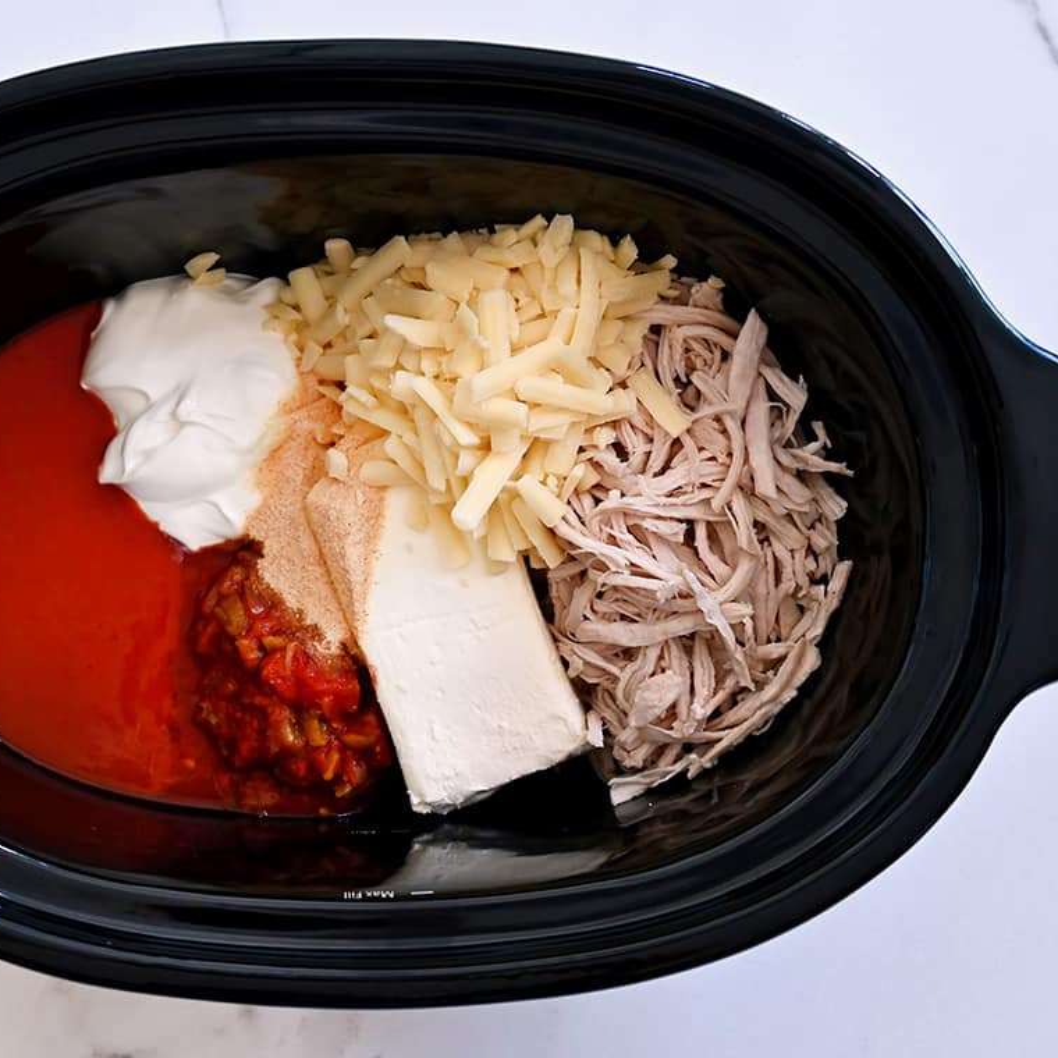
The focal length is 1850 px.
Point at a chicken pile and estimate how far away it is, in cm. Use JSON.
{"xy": [699, 553], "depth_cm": 54.0}
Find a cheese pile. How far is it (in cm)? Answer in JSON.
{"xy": [482, 369], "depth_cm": 52.5}
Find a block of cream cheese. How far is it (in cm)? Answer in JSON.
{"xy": [446, 652], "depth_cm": 54.5}
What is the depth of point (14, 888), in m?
0.496
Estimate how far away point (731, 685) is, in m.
0.541
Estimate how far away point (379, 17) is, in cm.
57.7
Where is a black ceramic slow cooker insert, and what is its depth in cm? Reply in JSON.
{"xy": [269, 178], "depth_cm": 51.9}
